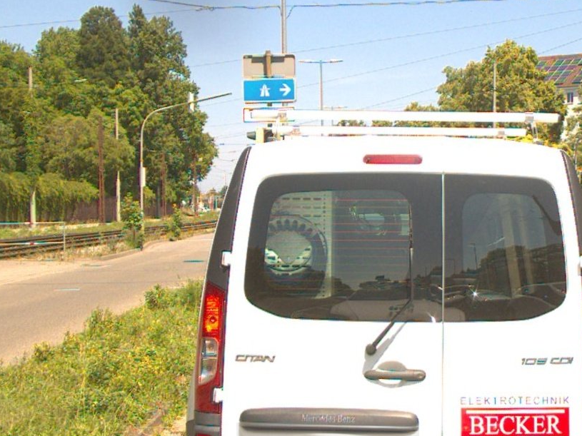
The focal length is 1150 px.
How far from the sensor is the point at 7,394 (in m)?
8.00

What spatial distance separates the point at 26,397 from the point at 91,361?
5.34 feet

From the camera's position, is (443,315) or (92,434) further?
(92,434)

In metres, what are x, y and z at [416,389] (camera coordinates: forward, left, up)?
(4.36, -0.48, -0.62)

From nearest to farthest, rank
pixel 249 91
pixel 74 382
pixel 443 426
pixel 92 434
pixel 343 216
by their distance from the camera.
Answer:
pixel 443 426 → pixel 343 216 → pixel 92 434 → pixel 74 382 → pixel 249 91

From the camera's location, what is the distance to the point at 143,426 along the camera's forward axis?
24.5ft

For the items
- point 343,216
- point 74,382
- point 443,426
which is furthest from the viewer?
point 74,382

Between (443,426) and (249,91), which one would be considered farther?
(249,91)

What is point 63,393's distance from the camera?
26.3 feet

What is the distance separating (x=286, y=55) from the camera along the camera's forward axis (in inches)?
1127

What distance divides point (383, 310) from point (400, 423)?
0.41 metres

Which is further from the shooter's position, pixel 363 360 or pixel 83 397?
pixel 83 397

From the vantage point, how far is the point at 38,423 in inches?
279

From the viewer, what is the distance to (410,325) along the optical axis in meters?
4.34

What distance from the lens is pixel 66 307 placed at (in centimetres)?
1829

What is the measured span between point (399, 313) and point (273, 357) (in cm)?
50

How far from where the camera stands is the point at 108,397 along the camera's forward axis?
7.35 metres

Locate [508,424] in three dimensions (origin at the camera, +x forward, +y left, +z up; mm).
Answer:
(4342, -824, -748)

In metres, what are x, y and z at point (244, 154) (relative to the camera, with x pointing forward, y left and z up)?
(4.48, 0.18, 0.23)

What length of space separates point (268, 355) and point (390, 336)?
480 mm

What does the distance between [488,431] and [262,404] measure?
2.85 ft

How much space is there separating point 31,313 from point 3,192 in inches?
2281

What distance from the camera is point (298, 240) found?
4805 mm
